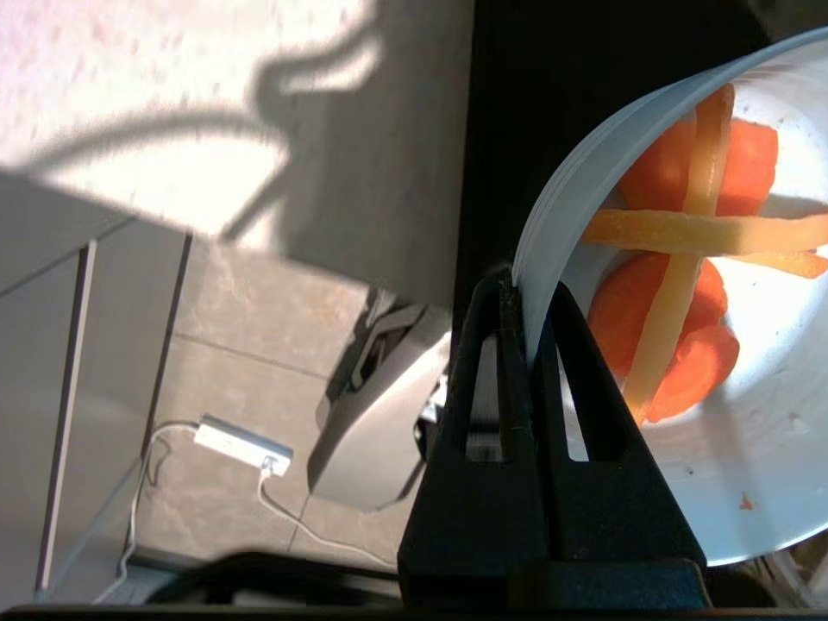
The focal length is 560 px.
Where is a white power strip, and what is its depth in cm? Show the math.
Pixel: (220, 436)
Endpoints: (198, 427), (289, 464)
Apparent span = √((289 − 198)² + (464 − 427)²) = 98 px
Real span ≈ 20.9 cm
Distance = focal length × real span / apparent span = 560 × 20.9 / 98 = 119.4 cm
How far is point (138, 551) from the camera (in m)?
1.369
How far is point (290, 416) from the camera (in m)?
1.220
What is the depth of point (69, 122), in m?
0.203
